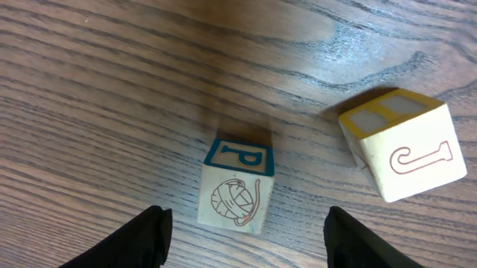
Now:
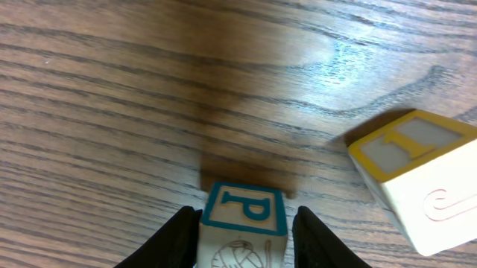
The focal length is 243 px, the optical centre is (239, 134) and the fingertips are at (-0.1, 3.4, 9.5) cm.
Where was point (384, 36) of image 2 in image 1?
[378, 22]
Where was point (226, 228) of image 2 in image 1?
[224, 168]
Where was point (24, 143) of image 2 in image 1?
[59, 92]
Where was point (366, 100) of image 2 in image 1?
[358, 77]
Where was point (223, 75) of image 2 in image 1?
[238, 45]
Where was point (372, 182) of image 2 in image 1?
[354, 143]
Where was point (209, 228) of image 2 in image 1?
[210, 168]
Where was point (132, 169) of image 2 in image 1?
[151, 122]
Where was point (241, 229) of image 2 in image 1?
[236, 170]
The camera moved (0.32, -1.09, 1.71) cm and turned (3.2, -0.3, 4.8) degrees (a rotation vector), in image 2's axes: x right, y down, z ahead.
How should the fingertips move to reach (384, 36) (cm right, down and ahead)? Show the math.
Same point in image 1: (378, 22)
Lens distortion: small
Without the rotation = (378, 22) rotated by (-3.2, 0.3, -4.8) degrees = (367, 27)
Shift in x = 367 − 384 = -17 px
Pixels from centre = 367 − 239 = 128 px
Depth = (focal length × move right − pixels from centre × move ahead) / shift = (243 × 0.32 − 128 × 1.71) / (-17) = (77.76 − 218.88) / (-17) = -141.12 / (-17) = 8.3 cm
Right of the camera = (x − centre x) × depth / focal length = (384 − 239) × 8.3 / 243 = 5.0 cm
Down from the camera = (y − centre y) × depth / focal length = (36 − 134) × 8.3 / 243 = -3.3 cm
From the fingertips = (right, down, depth) − fingertips = (5.0, -3.3, 8.3) − (-0.1, 3.4, 9.5) = (5.1, -6.7, -1.2) cm
Is that point where the fingertips would close? no
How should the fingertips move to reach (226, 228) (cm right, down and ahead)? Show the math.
Same point in image 1: (224, 168)
Lens distortion: small
Without the rotation = (224, 168) rotated by (-3.2, 0.3, -4.8) degrees = (229, 183)
Shift in y = 183 − 228 = -45 px
Pixels from centre = 183 − 134 = 49 px
Depth = (focal length × move down − pixels from centre × move ahead) / shift = (243 × (-1.09) − 49 × 1.71) / (-45) = (-264.87 − 83.79) / (-45) = -348.66 / (-45) = 7.7 cm
Right of the camera = (x − centre x) × depth / focal length = (226 − 239) × 7.7 / 243 = -0.4 cm
Down from the camera = (y − centre y) × depth / focal length = (228 − 134) × 7.7 / 243 = 3.0 cm
From the fingertips = (right, down, depth) − fingertips = (-0.4, 3.0, 7.7) − (-0.1, 3.4, 9.5) = (-0.3, -0.4, -1.8) cm
Is that point where the fingertips would close? maybe
